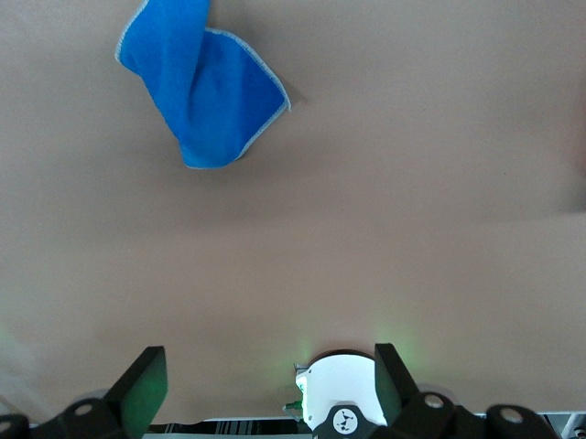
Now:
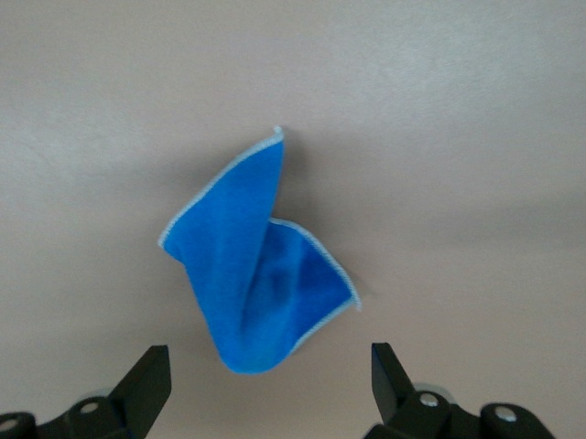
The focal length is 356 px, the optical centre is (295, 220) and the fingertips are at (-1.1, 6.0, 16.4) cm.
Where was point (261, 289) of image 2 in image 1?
[205, 88]
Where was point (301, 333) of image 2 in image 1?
[248, 138]
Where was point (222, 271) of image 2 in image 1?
[169, 68]
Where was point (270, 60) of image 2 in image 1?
out of view
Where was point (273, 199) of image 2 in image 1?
[206, 4]
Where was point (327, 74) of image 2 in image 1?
out of view
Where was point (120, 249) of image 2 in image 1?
[83, 67]
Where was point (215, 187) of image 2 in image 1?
out of view
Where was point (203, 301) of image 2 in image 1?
[158, 99]
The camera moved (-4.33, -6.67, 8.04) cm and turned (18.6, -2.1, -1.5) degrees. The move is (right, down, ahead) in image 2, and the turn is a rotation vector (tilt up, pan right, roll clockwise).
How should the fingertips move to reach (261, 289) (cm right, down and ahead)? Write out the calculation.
Same point in image 1: (205, 88)
Lens distortion: small
With the camera's turn undone = (205, 88) rotated by (-18.6, 2.1, 1.5) degrees = (226, 208)
Parallax in y = 208 - 289 = -81 px
Pixels from centre = 208 - 220 = -12 px
Depth = (focal length × move down - pixels from centre × move ahead) / parallax = (356 × (-6.67) - (-12) × 8.04) / (-81) = (-2374.52 - (-96.48)) / (-81) = -2278.04 / (-81) = 28.1 cm
Right of the camera = (x - centre x) × depth / focal length = (261 - 295) × 28.1 / 356 = -2.7 cm
Down from the camera = (y - centre y) × depth / focal length = (289 - 220) × 28.1 / 356 = 5.4 cm
From the fingertips = (right, down, depth) - fingertips = (-2.7, 5.4, 28.1) - (-1.1, 6.0, 16.4) = (-1.6, -0.6, 11.7) cm
Between the fingers? no
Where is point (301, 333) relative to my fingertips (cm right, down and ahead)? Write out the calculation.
Same point in image 1: (248, 138)
Lens distortion: small
With the camera's turn undone = (248, 138) rotated by (-18.6, 2.1, 1.5) degrees = (263, 254)
Parallax in y = 254 - 333 = -79 px
Pixels from centre = 254 - 220 = 34 px
Depth = (focal length × move down - pixels from centre × move ahead) / parallax = (356 × (-6.67) - 34 × 8.04) / (-79) = (-2374.52 - 273.36) / (-79) = -2647.88 / (-79) = 33.5 cm
Right of the camera = (x - centre x) × depth / focal length = (301 - 295) × 33.5 / 356 = 0.6 cm
Down from the camera = (y - centre y) × depth / focal length = (333 - 220) × 33.5 / 356 = 10.6 cm
From the fingertips = (right, down, depth) - fingertips = (0.6, 10.6, 33.5) - (-1.1, 6.0, 16.4) = (1.7, 4.6, 17.1) cm
Between the fingers? no
